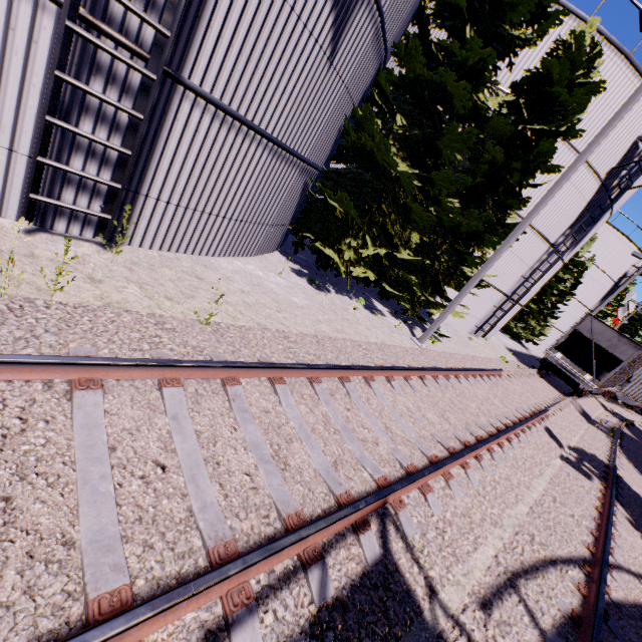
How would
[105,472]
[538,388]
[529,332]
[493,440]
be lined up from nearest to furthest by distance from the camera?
[105,472] < [493,440] < [538,388] < [529,332]

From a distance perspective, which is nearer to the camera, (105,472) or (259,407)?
(105,472)

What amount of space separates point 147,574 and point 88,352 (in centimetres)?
215

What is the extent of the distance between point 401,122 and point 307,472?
9.40 meters

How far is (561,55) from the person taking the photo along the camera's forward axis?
10219 millimetres

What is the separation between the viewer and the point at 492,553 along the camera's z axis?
4.59m

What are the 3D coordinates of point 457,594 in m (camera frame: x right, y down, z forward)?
(1.58, 3.16, 3.71)

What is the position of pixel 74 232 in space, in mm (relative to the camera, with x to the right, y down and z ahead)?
(-3899, -1405, 5082)

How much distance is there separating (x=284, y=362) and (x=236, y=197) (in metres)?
3.76

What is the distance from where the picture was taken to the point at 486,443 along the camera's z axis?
6504 millimetres

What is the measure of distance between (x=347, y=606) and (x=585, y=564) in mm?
4993

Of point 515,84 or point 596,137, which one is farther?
point 515,84

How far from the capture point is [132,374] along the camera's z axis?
333 cm

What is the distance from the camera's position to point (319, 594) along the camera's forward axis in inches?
107

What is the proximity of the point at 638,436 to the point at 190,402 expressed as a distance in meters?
30.6

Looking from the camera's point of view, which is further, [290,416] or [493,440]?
[493,440]

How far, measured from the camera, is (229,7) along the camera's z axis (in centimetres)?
443

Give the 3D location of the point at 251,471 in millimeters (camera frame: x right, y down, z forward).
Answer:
(-722, 1563, 3322)

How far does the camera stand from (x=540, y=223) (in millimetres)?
14953

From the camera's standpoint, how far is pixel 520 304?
18.8 m

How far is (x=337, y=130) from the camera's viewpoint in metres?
8.42

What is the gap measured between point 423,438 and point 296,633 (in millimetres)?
3917

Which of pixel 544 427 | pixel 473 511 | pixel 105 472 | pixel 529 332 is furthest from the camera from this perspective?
pixel 529 332
